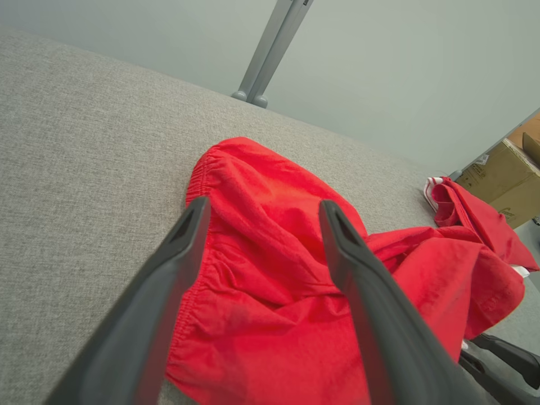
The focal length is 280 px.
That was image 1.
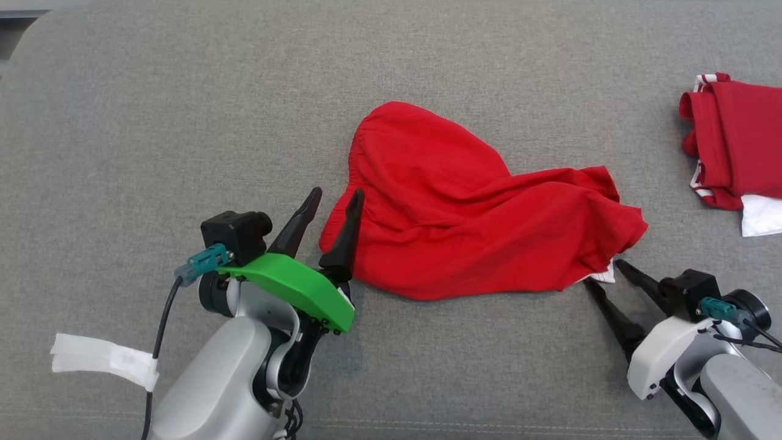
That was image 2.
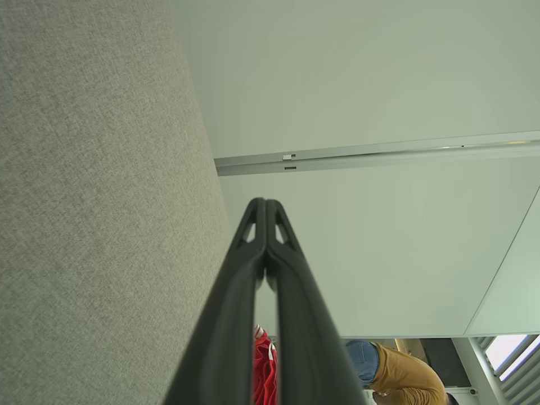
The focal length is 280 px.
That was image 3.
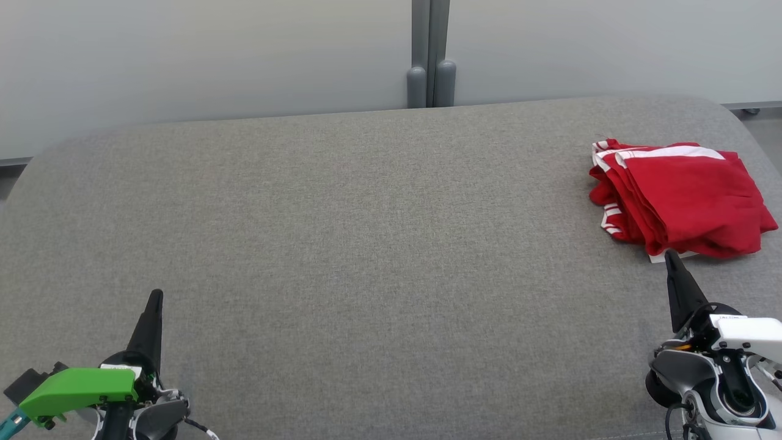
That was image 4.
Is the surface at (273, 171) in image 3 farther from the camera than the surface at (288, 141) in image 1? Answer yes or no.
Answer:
yes
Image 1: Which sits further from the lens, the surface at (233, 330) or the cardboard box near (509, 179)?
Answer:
the cardboard box near (509, 179)
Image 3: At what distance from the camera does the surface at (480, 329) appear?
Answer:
118.5 centimetres
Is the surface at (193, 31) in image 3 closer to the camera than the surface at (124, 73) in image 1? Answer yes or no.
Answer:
no
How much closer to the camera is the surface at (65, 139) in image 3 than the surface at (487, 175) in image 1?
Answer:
87.0 centimetres
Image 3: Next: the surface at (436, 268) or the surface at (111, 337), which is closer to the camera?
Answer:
the surface at (111, 337)
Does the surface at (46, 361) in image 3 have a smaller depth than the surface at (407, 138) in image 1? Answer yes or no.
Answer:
yes
